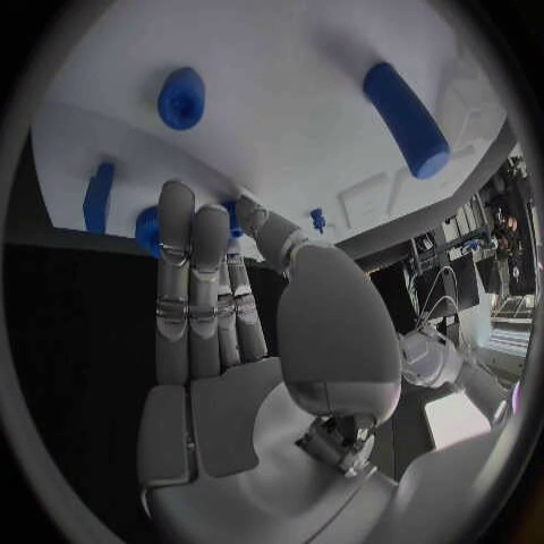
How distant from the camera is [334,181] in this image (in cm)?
11.2

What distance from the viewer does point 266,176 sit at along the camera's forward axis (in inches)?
3.81

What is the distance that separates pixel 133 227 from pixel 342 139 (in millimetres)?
171

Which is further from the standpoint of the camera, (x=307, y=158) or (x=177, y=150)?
(x=307, y=158)

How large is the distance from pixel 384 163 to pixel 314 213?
81 millimetres

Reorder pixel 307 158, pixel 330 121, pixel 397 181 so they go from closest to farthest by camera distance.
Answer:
pixel 330 121 < pixel 307 158 < pixel 397 181

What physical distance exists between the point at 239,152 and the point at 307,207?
92 mm

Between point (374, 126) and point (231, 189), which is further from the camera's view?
point (231, 189)

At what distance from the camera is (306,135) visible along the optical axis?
68 mm

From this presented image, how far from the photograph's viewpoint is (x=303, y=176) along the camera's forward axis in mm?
101

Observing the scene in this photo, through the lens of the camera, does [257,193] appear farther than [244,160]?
Yes

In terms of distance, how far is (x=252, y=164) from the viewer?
0.09m

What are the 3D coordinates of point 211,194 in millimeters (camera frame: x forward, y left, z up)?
(102, 41, 45)

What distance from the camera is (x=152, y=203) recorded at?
0.293 ft

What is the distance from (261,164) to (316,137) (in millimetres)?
36

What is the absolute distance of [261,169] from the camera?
90 millimetres

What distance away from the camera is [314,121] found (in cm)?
6.1

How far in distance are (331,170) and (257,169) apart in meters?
0.06

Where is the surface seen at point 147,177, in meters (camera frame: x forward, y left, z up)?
(0.069, 0.072, 0.046)

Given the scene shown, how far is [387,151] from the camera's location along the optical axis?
0.260 ft

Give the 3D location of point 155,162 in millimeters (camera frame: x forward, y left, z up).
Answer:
(63, 62, 48)

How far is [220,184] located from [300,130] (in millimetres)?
59

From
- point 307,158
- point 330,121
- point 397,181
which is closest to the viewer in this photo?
point 330,121
